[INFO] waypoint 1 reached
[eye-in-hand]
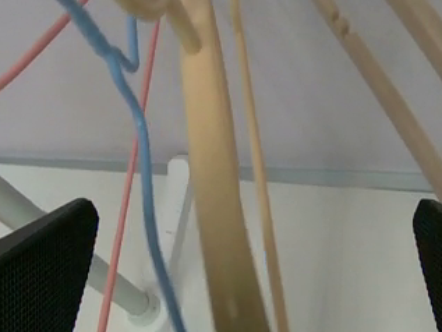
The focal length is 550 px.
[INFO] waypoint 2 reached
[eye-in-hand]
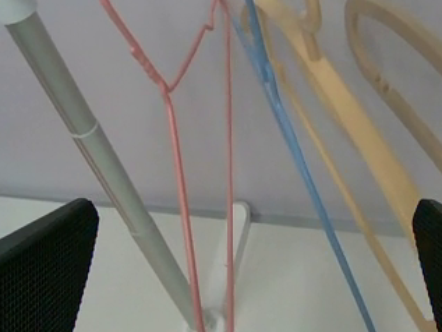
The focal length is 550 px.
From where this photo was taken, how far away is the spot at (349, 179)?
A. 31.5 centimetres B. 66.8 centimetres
B
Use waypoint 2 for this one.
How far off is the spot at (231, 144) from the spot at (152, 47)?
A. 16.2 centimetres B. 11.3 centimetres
A
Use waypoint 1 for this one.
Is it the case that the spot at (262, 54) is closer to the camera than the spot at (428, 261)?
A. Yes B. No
B
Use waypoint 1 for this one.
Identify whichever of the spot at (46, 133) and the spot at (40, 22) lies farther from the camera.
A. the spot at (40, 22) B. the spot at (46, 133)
B
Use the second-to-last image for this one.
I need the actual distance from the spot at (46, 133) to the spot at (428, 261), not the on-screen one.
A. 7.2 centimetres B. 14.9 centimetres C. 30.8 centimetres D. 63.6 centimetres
D
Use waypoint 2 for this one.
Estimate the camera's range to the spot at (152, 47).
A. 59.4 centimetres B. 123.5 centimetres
A
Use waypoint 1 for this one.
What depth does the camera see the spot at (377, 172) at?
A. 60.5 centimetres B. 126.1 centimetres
A
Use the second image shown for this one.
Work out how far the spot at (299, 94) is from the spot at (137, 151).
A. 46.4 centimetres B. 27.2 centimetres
B
